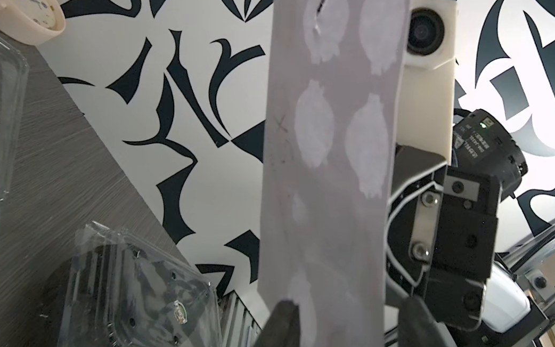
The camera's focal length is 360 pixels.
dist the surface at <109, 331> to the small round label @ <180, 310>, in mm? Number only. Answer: 107
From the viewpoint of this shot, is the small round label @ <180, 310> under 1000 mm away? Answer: Yes.
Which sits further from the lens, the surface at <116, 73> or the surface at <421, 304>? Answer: surface at <116, 73>
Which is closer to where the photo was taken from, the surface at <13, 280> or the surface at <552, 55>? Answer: surface at <13, 280>
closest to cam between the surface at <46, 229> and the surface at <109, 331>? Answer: surface at <109, 331>
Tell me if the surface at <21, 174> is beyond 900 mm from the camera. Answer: No.
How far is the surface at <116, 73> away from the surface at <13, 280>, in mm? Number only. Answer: 378
